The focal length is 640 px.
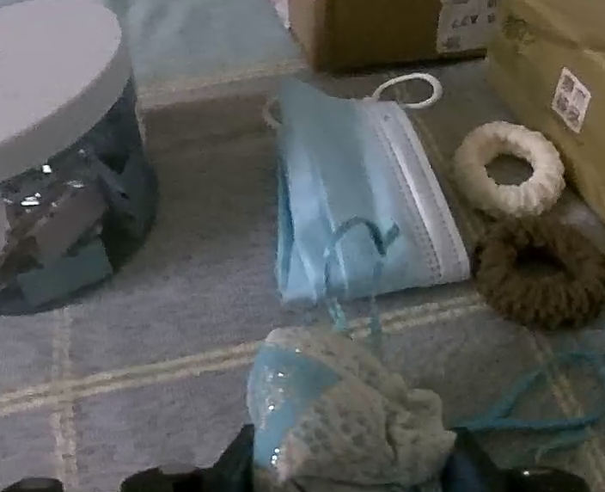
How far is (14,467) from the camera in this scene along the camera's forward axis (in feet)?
0.554

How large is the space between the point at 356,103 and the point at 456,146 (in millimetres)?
51

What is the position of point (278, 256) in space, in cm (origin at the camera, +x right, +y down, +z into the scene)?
(-0.8, 0.3, 20.3)

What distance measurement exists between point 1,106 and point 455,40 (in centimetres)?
20.6

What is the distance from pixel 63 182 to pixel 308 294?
83 millimetres

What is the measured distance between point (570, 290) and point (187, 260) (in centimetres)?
12.8

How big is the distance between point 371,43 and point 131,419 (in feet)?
0.634

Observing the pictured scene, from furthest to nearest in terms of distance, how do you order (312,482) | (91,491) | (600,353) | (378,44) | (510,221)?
(378,44), (510,221), (600,353), (91,491), (312,482)

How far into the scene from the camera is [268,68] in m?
0.301

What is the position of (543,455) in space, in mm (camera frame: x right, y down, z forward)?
(67, 59, 165)

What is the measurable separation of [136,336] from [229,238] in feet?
0.163

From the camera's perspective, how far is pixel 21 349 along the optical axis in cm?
19.8

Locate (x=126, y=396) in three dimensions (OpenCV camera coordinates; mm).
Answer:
(-53, 44, 185)

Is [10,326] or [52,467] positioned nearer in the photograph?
[52,467]

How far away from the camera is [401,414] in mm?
129

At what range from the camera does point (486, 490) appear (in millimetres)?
97

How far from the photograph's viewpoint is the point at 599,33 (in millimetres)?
208

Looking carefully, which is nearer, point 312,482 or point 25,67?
point 312,482

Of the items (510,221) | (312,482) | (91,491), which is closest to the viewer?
(312,482)

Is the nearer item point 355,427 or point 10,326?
point 355,427

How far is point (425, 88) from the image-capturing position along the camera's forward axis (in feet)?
0.936

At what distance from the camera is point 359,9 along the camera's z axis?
267 mm

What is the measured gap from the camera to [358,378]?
13.1cm
